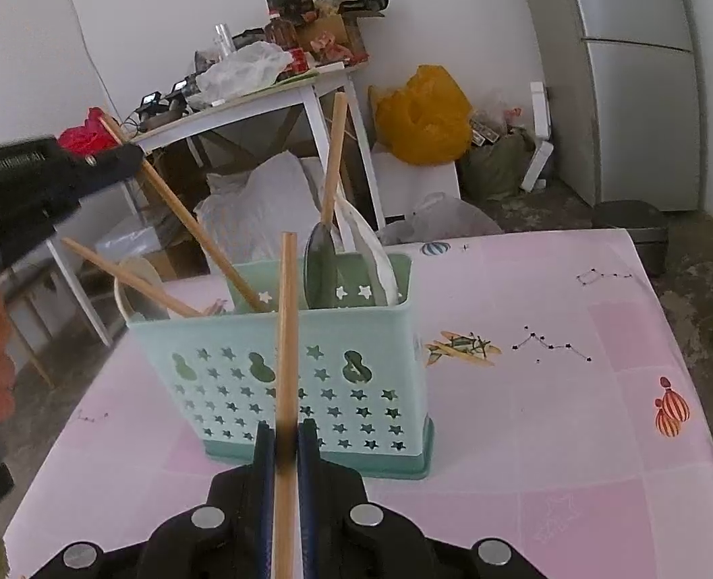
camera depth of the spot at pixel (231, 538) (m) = 0.07
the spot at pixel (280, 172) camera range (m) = 1.55
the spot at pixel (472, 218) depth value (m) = 1.36
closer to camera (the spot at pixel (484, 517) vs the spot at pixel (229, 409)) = spot at pixel (484, 517)
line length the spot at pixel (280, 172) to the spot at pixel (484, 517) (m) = 1.50
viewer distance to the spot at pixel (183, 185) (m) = 1.93
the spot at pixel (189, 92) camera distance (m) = 1.23
